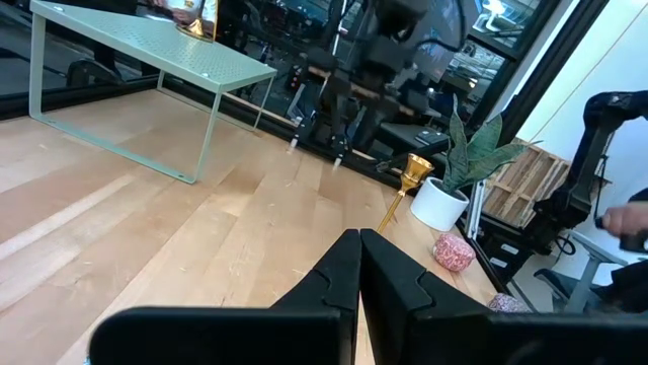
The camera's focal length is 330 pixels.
Need depth of the spot at pixel (178, 154) from the camera. No need to be exact. 48 centimetres
What's the as-the-crow-flies distance from the spot at pixel (326, 237) to the spot at pixel (225, 108)? No need to be exact. 43 centimetres
Depth reading at the spot at pixel (225, 108)? No need to be exact. 72 centimetres
Along the viewing direction, how far away is the spot at pixel (23, 219)? No need to be exact. 27 centimetres
